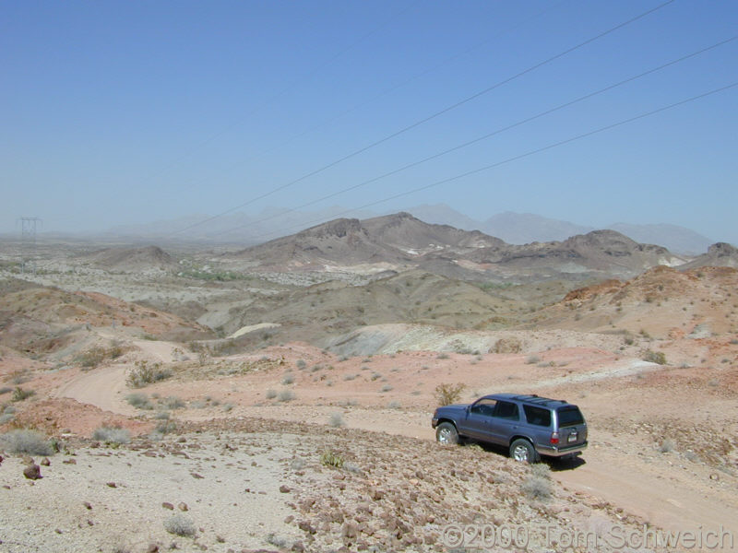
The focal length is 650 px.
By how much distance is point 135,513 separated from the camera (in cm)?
850

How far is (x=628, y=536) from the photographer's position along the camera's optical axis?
11.1 metres

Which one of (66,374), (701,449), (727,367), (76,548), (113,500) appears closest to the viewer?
(76,548)

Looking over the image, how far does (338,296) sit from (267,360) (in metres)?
34.3

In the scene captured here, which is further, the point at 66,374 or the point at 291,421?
the point at 66,374

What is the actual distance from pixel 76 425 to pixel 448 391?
13.6 m

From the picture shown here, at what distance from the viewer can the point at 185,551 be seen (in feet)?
25.5

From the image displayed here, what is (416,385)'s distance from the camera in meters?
27.6

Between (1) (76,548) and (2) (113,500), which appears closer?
(1) (76,548)

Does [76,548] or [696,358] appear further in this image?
[696,358]

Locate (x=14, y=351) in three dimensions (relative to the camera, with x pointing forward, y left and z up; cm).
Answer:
(4341, 2383, -505)

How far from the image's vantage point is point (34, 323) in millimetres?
52062

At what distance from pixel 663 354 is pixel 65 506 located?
2893 centimetres

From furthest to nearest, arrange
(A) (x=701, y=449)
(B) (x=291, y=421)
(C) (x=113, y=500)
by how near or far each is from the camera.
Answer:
(B) (x=291, y=421)
(A) (x=701, y=449)
(C) (x=113, y=500)

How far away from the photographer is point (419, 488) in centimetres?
1147

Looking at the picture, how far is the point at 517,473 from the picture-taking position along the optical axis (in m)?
13.6

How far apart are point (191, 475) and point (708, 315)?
42217 mm

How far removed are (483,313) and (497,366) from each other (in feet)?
115

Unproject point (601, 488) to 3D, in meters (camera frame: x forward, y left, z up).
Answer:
(13.94, -5.01, -4.57)

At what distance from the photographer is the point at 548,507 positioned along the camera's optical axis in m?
11.9

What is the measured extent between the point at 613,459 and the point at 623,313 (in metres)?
33.9

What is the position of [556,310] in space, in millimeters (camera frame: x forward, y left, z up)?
(56562, -16438, -2948)

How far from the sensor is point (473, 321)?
6038cm
